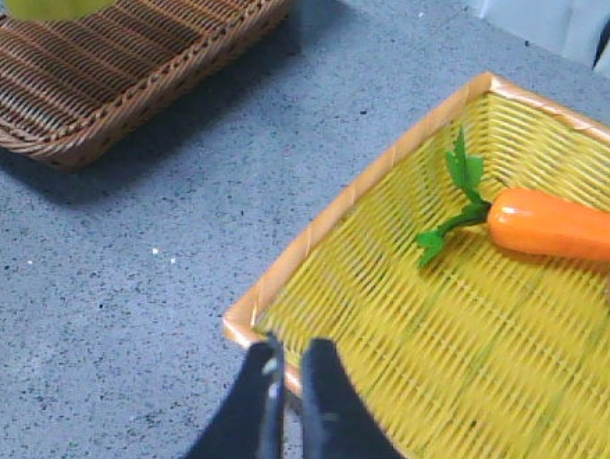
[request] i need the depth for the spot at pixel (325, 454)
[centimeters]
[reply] 8.0 cm
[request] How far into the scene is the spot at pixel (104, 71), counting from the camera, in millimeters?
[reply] 547 mm
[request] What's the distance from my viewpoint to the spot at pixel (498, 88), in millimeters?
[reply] 489 mm
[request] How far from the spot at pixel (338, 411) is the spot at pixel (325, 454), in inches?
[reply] 0.4 in
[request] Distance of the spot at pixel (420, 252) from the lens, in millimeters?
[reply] 456 mm
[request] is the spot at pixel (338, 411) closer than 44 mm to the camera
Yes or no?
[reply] no
